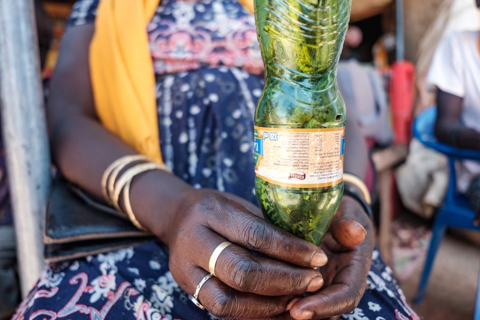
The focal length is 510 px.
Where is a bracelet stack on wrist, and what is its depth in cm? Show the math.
Pixel: (124, 181)
Opposite edges: (116, 208), (135, 155)
Size in pixels = sqrt((135 - 116)**2 + (208 - 155)**2) = 56 px
Actual size ~ 5.0 cm
Distance from the camera = focal length * actual size / size in pixels = 510 * 5.0 / 56 = 45.5 cm
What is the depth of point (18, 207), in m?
0.49
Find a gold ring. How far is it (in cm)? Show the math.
Pixel: (216, 255)
Opposite edges: (209, 270), (225, 241)
Size in pixels = sqrt((225 - 209)**2 + (270 - 241)**2) = 33 px
Actual size ~ 2.1 cm
Distance from the camera = focal length * actual size / size in pixels = 510 * 2.1 / 33 = 32.5 cm
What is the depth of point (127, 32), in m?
0.52
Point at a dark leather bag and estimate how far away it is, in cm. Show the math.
Pixel: (83, 225)
Opposite edges: (45, 215), (153, 239)
Size in pixels = sqrt((153 - 45)**2 + (239 - 215)**2) = 111 px
Actual size ~ 9.9 cm
Distance from the camera = focal length * actual size / size in pixels = 510 * 9.9 / 111 = 45.5 cm
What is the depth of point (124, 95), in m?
0.52
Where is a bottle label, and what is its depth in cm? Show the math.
Pixel: (300, 156)
Opposite edges: (255, 153), (342, 158)
Size in pixels = sqrt((342 - 255)**2 + (158 - 153)**2) = 87 px
Actual size ~ 5.6 cm
Distance from the camera = focal length * actual size / size in pixels = 510 * 5.6 / 87 = 32.8 cm
